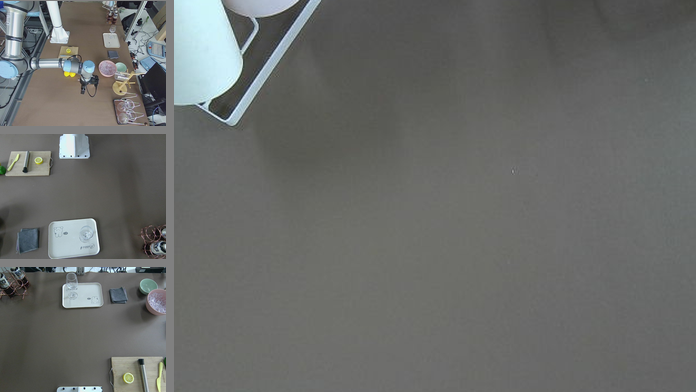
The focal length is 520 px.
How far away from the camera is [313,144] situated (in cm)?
43.2

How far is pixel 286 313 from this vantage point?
0.41 meters

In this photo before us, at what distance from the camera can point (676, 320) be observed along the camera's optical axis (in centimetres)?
40.2

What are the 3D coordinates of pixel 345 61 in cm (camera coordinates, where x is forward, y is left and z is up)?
(43.9, 7.7, 11.5)

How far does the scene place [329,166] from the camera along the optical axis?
429 millimetres

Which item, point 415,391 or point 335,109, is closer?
point 415,391

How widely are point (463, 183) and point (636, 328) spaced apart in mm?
173

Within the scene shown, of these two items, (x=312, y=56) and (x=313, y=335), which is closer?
(x=313, y=335)

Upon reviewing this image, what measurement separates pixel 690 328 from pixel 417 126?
0.26 meters

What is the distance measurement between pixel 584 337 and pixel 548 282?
0.05 metres

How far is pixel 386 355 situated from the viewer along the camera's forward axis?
16.06 inches

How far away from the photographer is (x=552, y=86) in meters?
0.43

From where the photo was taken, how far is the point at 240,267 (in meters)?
0.42

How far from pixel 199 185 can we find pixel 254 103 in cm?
8.4

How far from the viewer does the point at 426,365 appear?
406 mm

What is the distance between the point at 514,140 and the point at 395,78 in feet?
0.37

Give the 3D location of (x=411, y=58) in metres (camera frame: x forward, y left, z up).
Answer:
(0.437, 0.020, 0.117)

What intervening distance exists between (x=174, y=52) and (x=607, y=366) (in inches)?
14.63

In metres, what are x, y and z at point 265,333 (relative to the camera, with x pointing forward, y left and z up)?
(0.414, 0.136, -0.111)

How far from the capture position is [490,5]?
0.44m
